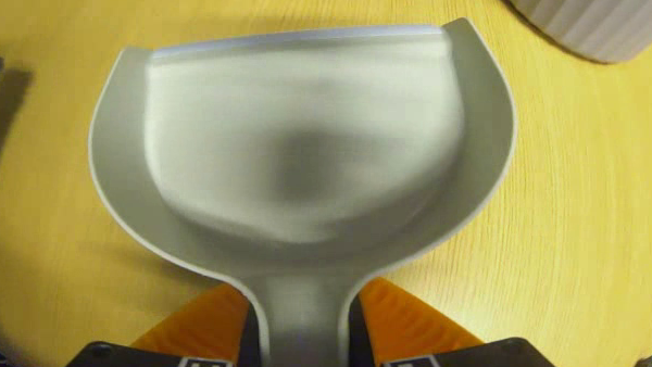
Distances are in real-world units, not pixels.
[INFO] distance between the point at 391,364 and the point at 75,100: 26.4 cm
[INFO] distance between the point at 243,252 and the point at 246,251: 0.1 cm
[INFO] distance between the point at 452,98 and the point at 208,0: 19.8 cm
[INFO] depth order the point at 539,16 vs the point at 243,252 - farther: The point at 539,16
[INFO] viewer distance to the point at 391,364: 8.0 cm
